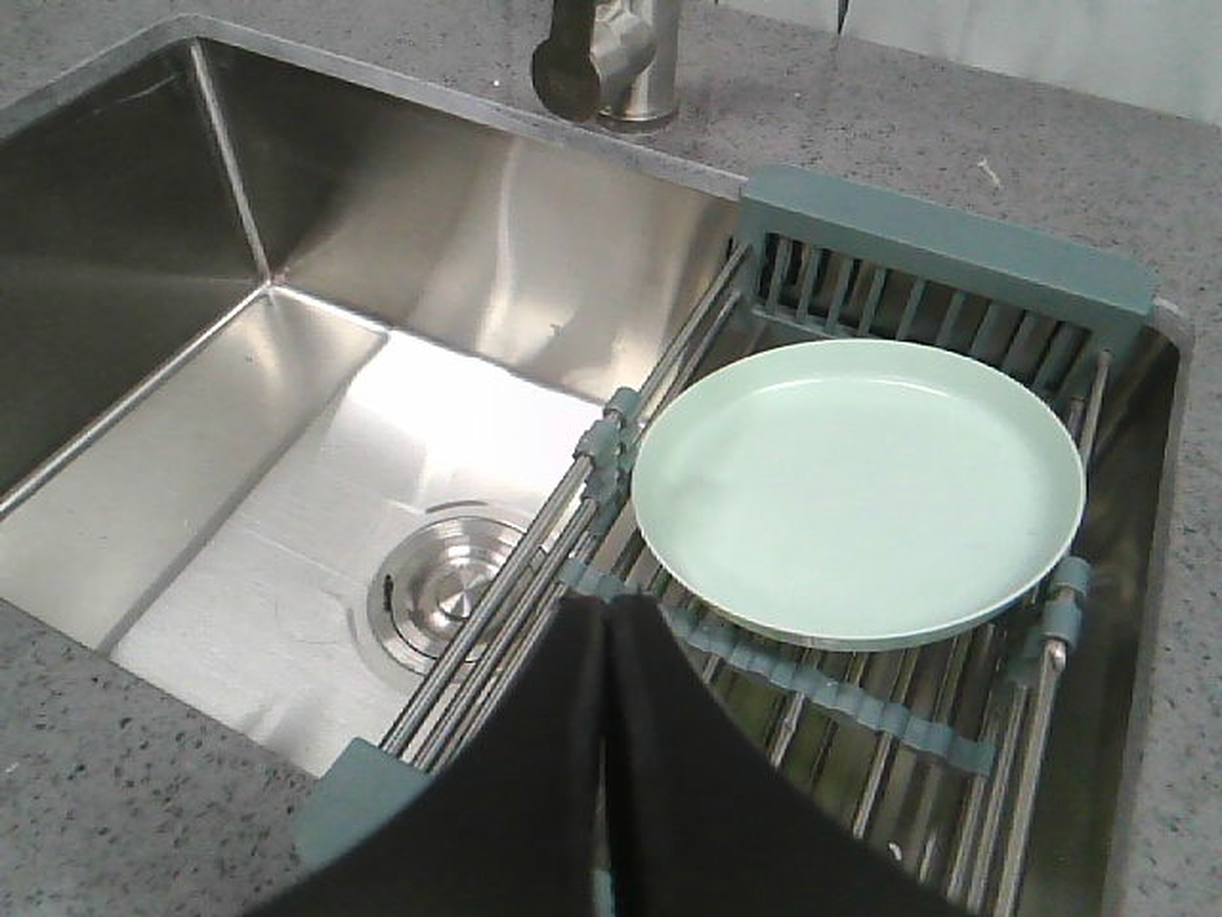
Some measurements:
Q1. Measure the straight-line distance from the drying rack at x=919, y=744 to the plate at x=854, y=495. [centimetres] No need to be exact.
A1. A string stretched from the drying rack at x=919, y=744 to the plate at x=854, y=495 would measure 11 centimetres.

Q2. how wide the plate is, in centimetres? No need to be exact.
A2. The span of the plate from edge to edge is 18 centimetres.

Q3. How much distance separates the camera from the drying rack, in centimetres? No need to be exact.
A3. The depth at the drying rack is 36 centimetres.

